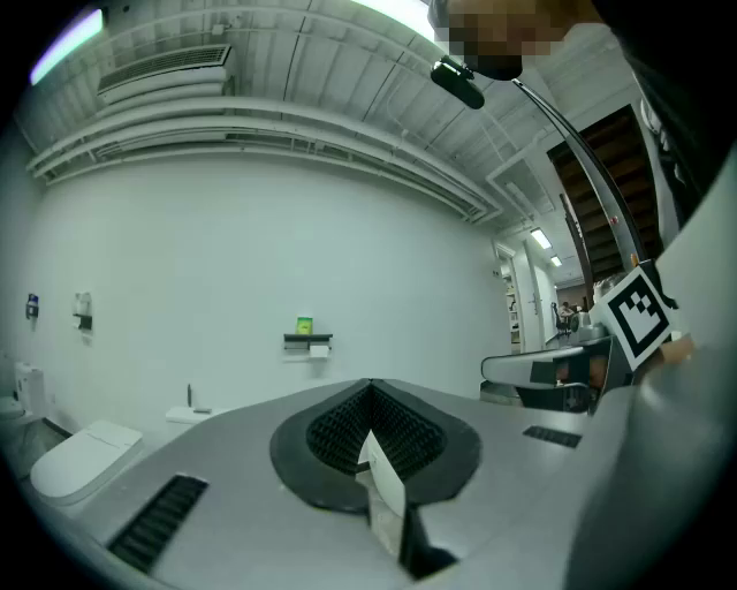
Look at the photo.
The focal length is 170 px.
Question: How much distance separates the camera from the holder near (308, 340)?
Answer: Maybe 99.7 centimeters.

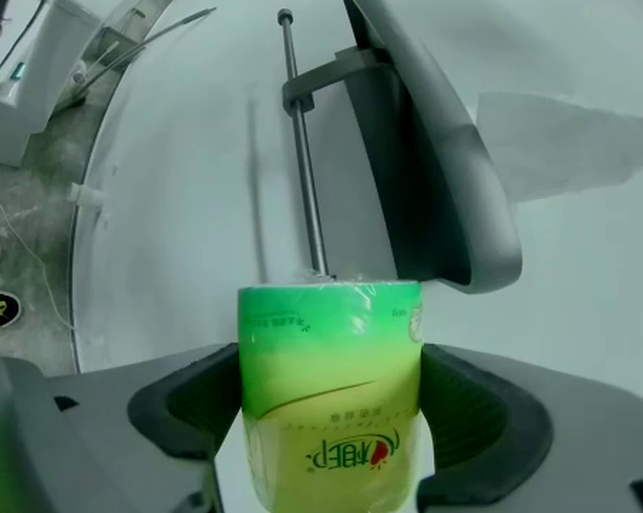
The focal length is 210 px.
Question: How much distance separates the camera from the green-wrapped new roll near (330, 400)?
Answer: Maybe 5.8 centimeters.

